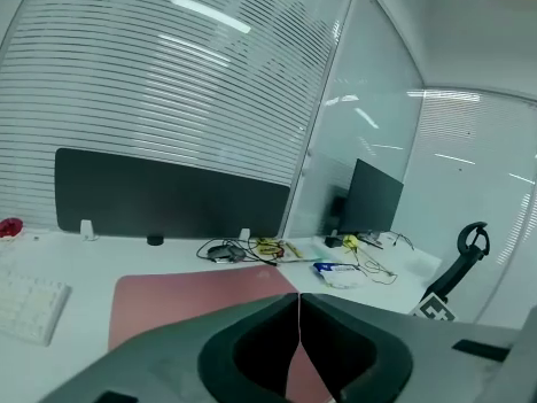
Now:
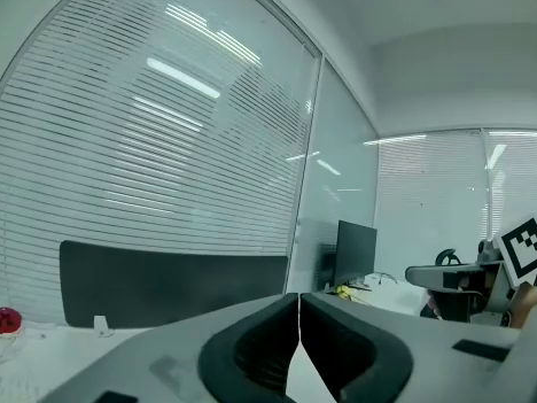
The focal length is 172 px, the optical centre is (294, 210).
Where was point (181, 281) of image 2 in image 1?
[168, 192]
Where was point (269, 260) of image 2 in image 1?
[267, 186]
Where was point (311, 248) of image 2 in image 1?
[321, 188]
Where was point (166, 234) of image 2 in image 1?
[158, 144]
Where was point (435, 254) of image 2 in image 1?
[463, 225]
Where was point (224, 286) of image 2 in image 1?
[213, 204]
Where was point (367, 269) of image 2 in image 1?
[384, 225]
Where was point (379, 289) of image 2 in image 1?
[391, 250]
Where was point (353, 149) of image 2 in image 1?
[390, 91]
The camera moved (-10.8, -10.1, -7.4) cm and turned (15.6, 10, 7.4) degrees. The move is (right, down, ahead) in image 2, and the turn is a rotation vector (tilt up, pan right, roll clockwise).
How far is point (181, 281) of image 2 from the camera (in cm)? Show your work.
Match in image 1: (168, 192)
Lens distortion: too large to triangulate
Estimated depth ~ 44.3 cm
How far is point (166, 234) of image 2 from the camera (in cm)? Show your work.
Match in image 1: (158, 144)
Lens distortion: too large to triangulate
Estimated depth ~ 44.5 cm
